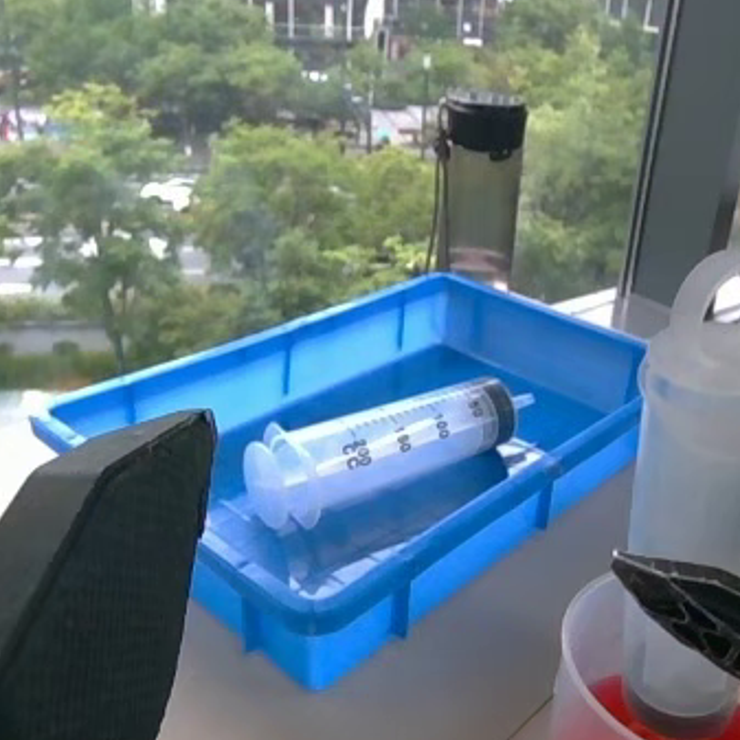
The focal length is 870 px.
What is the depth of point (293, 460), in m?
0.424
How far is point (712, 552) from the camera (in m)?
0.243
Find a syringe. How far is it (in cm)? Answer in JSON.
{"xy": [304, 473], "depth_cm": 42.3}
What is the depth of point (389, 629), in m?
0.378
